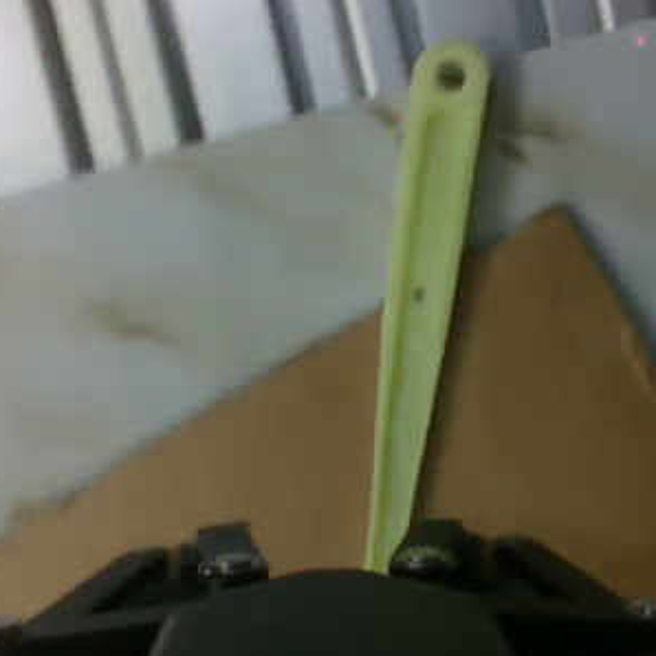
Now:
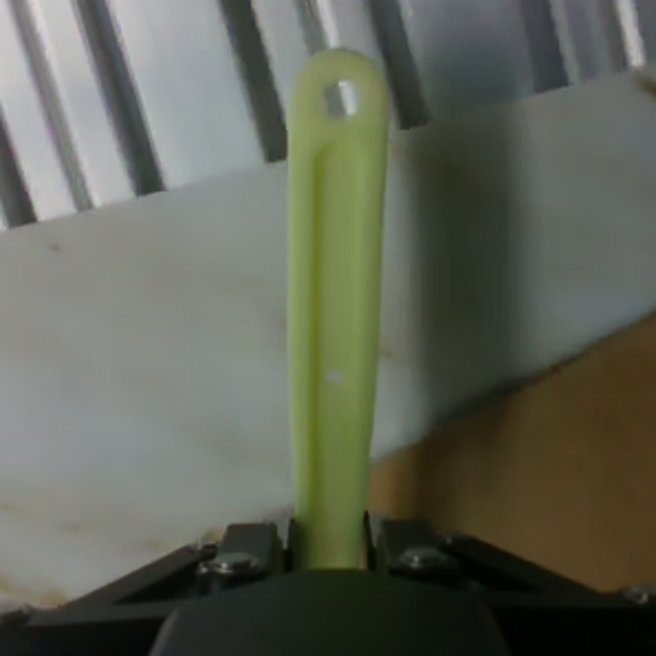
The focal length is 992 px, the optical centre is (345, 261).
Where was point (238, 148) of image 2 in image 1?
[49, 162]
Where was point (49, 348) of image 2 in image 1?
out of view
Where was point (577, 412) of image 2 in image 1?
[326, 383]
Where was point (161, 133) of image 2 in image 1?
out of view
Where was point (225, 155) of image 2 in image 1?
[36, 168]
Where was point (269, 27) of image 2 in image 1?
[76, 63]
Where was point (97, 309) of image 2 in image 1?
out of view
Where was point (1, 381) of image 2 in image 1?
out of view
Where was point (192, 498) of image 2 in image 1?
[11, 459]
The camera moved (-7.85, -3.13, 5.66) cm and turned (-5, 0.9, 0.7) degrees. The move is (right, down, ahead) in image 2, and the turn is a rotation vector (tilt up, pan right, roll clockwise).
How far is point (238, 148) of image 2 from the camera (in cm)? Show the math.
Same point in image 1: (49, 162)
Lens distortion: small
Without the rotation = (49, 162) rotated by (5, -0.9, -0.7) degrees = (26, 77)
Parallax in x = 26 − 238 = -212 px
Pixels from centre = 26 − 345 = -319 px
Depth = (focal length × move right − pixels from centre × move ahead) / parallax = (992 × (-7.85) − (-319) × 5.66) / (-212) = (-7787.2 − (-1805.54)) / (-212) = -5981.66 / (-212) = 28.2 cm
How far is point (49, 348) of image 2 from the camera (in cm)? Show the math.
Same point in image 1: out of view, so can't triangulate
Depth by eye ≈ 29.9 cm
